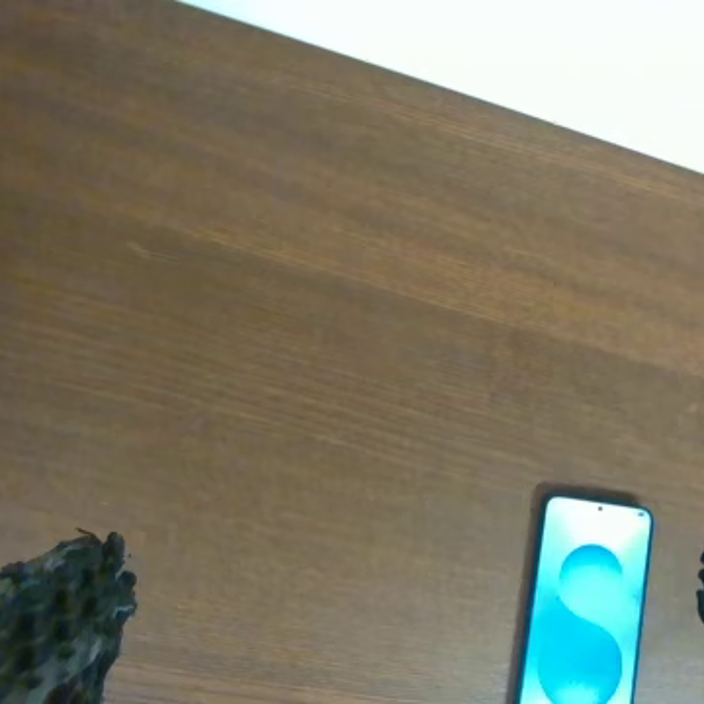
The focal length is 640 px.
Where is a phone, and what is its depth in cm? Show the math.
Position in the image: (577, 654)
Opposite edges: (526, 596), (643, 609)
Apparent size = sqrt((643 - 526)**2 + (609 - 596)**2) = 118 px
Physical size ~ 7.8 cm
Depth = focal length * physical size / apparent size = 640 * 7.8 / 118 = 42.3 cm
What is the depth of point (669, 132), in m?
0.432
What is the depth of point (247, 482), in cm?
38.2
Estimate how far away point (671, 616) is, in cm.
42.2
